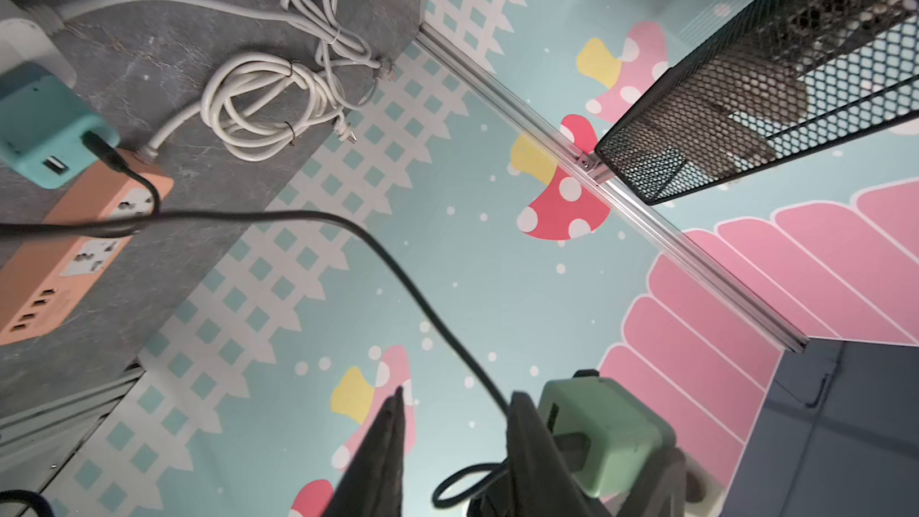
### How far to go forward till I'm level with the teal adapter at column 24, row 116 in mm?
109

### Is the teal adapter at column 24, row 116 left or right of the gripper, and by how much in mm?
left 196

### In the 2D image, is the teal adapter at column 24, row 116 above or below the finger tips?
above

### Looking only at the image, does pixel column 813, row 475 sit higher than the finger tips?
no

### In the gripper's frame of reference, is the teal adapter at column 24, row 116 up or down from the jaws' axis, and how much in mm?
up 43

